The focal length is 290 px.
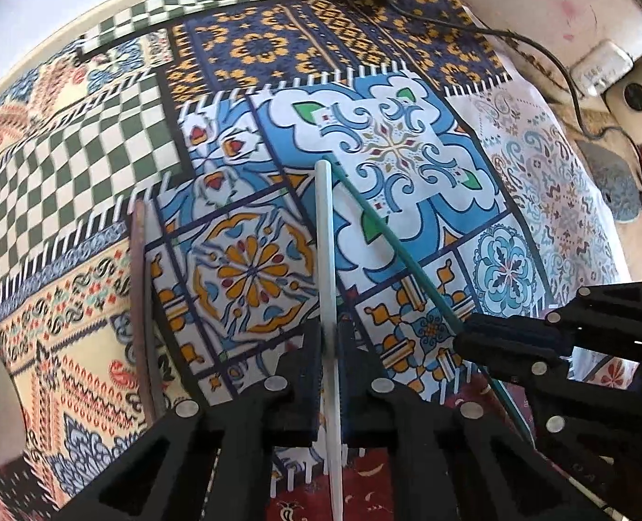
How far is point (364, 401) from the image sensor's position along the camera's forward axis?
7.5cm

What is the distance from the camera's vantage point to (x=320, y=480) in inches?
4.07

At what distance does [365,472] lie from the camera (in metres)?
0.11

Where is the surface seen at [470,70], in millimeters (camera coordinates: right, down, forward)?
(115, -149, 165)

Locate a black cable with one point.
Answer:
(540, 50)

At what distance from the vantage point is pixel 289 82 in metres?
0.14

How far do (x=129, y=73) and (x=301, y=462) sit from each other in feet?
0.81

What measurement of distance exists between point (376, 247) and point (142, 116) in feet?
0.48

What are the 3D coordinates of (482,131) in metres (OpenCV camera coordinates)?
(0.108, -0.087, 0.157)

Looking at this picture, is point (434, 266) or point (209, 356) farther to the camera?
point (434, 266)

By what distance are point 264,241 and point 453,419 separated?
9.8 centimetres

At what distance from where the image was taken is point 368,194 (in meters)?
0.13

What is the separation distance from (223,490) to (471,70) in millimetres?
269

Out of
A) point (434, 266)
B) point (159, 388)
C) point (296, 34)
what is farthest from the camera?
point (296, 34)

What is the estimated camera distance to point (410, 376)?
119 millimetres

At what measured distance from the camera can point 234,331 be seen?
0.367ft

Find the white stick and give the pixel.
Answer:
[326, 246]

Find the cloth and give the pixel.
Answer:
(97, 283)

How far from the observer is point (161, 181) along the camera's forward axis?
0.12m
